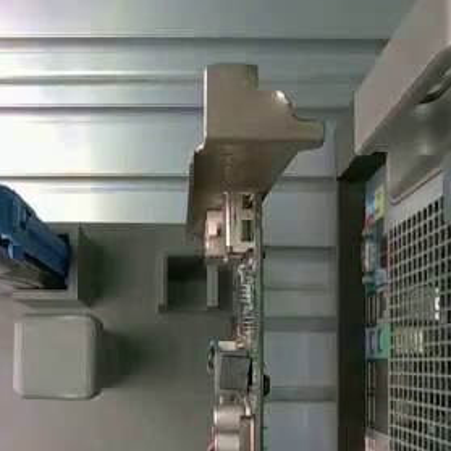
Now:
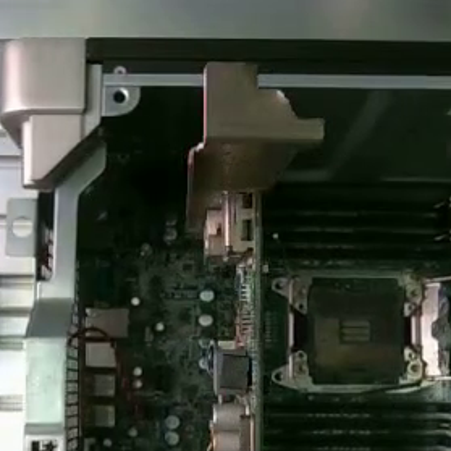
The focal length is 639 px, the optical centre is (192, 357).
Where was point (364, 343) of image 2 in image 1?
out of view
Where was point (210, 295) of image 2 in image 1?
out of view
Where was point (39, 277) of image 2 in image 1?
out of view
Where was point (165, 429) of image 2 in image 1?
out of view
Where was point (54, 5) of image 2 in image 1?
out of view
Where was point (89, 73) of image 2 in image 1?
out of view
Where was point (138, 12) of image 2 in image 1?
out of view
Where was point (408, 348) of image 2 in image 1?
out of view
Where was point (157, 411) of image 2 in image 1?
hidden
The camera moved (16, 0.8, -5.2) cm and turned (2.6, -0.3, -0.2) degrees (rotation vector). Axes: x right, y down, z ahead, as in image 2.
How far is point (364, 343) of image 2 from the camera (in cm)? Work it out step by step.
In image 1: out of view, so can't triangulate
Depth ≈ 39.0 cm
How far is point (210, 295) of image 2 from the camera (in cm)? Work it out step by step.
In image 1: out of view, so can't triangulate
Depth ≈ 38.6 cm
